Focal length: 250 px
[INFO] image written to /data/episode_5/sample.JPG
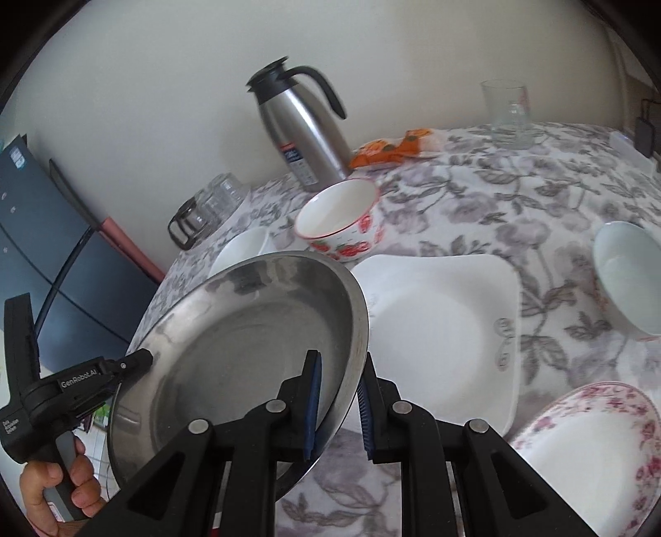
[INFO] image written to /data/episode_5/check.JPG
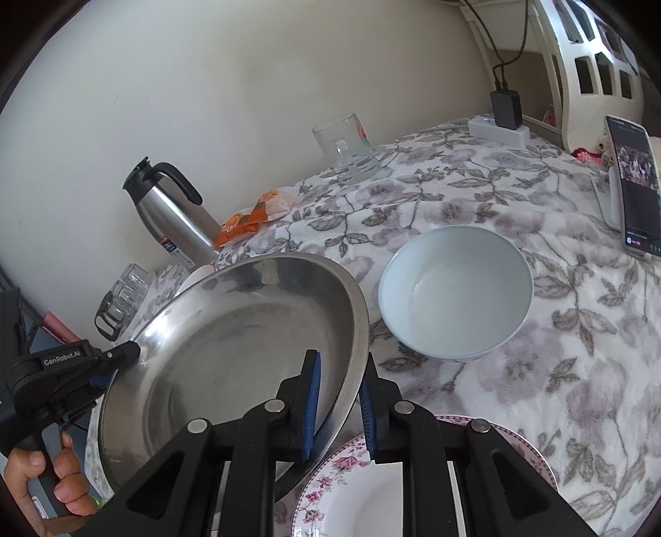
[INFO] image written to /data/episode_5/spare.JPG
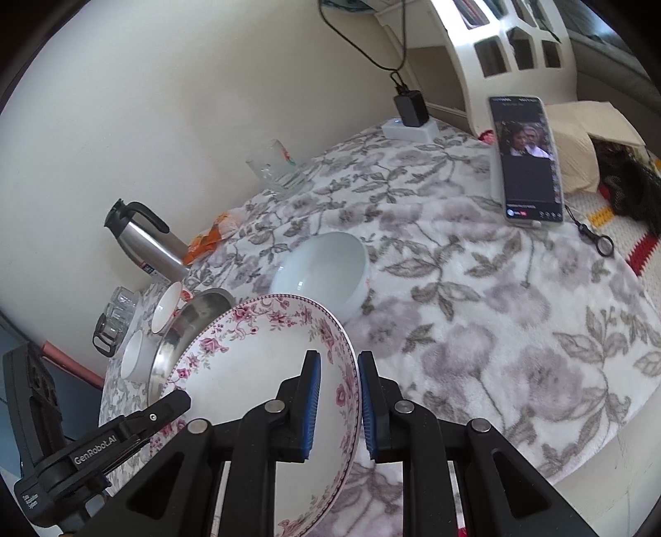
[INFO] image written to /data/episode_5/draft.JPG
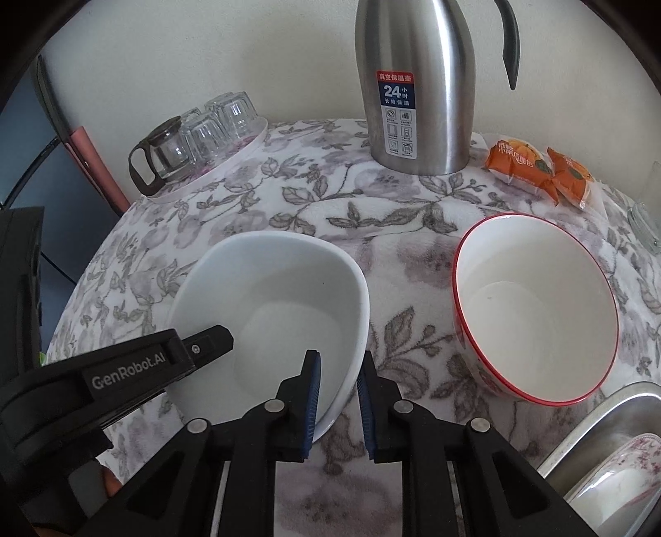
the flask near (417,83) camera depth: 15.9 cm.
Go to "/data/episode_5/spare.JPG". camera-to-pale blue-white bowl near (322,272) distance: 29.0 cm.
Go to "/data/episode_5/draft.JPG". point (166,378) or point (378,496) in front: Point (166,378).
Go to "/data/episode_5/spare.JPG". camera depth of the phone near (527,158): 18.9 cm.
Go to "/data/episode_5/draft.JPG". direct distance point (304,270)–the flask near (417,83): 19.5 cm.
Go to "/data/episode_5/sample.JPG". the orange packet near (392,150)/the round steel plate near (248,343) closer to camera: The round steel plate.
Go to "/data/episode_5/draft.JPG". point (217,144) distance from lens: 32.7 cm.
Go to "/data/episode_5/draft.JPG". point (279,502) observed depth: 11.6 cm.
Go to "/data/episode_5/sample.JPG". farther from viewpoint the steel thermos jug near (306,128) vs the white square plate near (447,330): The steel thermos jug.
